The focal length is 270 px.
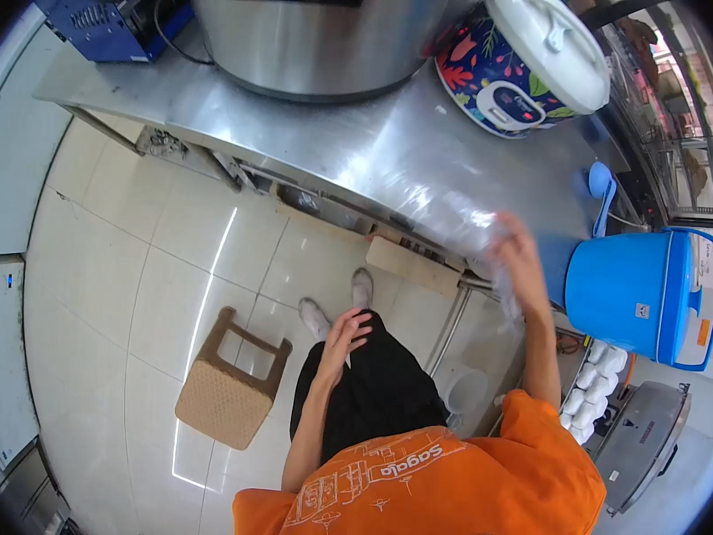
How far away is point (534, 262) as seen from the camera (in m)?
0.27

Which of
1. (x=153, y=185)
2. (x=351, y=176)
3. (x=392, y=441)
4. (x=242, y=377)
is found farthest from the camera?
(x=153, y=185)

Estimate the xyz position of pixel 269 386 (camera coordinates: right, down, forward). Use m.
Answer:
(-0.288, 0.392, 0.812)

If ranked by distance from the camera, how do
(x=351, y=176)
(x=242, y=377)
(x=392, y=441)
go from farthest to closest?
(x=242, y=377)
(x=351, y=176)
(x=392, y=441)

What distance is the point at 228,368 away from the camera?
0.74 metres

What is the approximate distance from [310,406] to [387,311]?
0.91 meters

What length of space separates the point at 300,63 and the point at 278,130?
0.352 feet

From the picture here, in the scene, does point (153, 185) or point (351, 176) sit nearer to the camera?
point (351, 176)

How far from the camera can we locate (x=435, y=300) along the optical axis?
3.991ft

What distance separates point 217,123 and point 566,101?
0.49 meters

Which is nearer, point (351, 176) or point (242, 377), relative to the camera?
point (351, 176)

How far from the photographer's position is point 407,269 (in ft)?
3.01

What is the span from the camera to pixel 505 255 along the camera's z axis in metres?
0.28

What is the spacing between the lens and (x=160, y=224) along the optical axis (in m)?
1.06

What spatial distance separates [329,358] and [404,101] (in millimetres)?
436

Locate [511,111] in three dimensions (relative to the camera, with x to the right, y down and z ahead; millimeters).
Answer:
(235, -236, 315)

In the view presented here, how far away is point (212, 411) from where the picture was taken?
0.71 meters

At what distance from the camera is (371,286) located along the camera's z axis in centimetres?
122.4

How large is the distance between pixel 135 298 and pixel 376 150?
133.9 cm

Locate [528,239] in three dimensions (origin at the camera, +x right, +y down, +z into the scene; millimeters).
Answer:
(205, -34, 278)

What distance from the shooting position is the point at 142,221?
0.99 metres

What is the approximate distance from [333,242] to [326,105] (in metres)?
0.94
